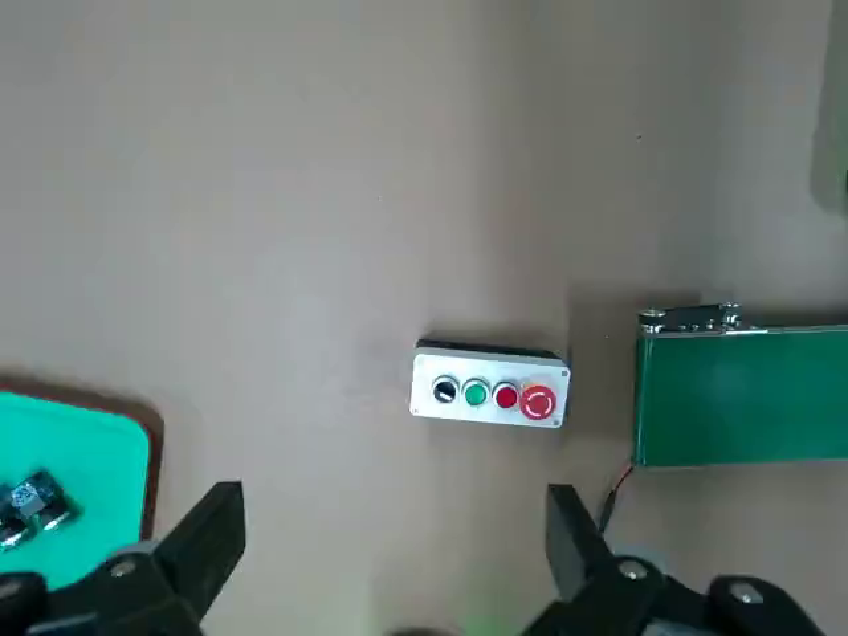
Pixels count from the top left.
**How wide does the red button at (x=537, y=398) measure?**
37 mm

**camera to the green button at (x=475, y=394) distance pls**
552 mm

